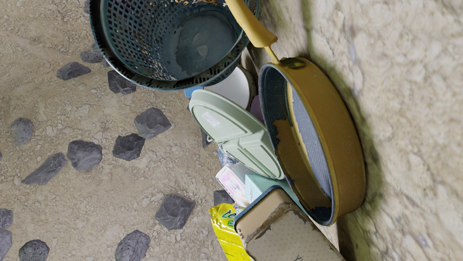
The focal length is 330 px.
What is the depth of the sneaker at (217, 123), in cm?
80.1
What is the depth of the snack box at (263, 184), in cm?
60.8
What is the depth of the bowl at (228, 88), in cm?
64.7
